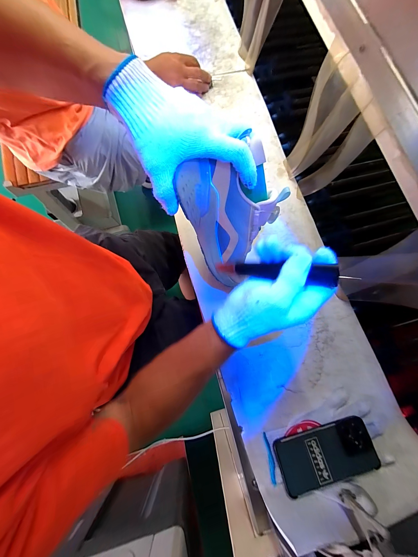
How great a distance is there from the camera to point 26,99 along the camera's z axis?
0.569 meters

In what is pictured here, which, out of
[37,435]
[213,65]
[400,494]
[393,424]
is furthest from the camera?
[213,65]

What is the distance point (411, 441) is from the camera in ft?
1.294

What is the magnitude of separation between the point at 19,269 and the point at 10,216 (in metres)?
0.070

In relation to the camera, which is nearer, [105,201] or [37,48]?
[37,48]

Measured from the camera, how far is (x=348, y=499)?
1.090ft

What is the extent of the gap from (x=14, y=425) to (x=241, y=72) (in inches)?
33.52

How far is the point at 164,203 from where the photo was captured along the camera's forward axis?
0.288 metres

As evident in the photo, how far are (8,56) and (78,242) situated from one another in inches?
8.63

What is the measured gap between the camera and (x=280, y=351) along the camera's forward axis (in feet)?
1.437

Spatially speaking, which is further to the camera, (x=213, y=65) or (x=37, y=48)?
(x=213, y=65)

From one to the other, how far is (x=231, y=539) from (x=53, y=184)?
3.475 feet

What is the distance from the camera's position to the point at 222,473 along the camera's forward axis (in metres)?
0.553

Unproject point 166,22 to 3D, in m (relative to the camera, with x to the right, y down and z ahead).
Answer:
(-0.127, -0.760, 0.658)

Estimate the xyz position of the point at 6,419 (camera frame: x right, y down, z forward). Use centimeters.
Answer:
(-15.8, 11.0, 17.4)

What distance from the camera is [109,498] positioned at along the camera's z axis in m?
0.778

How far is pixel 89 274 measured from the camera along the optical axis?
1.225ft

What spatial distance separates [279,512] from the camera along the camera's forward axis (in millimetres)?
339

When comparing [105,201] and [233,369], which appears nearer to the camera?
[233,369]

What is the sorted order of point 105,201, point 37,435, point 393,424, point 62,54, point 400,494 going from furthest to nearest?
point 105,201 → point 393,424 → point 400,494 → point 62,54 → point 37,435

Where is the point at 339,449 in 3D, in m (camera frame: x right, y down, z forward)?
(0.222, 0.291, 0.377)

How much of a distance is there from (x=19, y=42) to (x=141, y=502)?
1.089 meters

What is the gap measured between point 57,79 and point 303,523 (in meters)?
0.655
